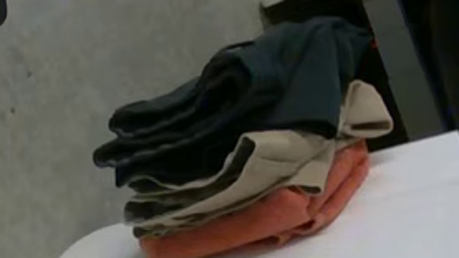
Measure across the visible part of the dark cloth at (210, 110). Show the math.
Actual span: about 24.5 cm
Edge pixels: (111, 141), (357, 66)
Apparent span = sqrt((357 - 111)^2 + (141 - 66)^2) = 257 px
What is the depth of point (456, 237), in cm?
48.8
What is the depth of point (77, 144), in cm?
101.1
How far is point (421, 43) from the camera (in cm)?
160.4
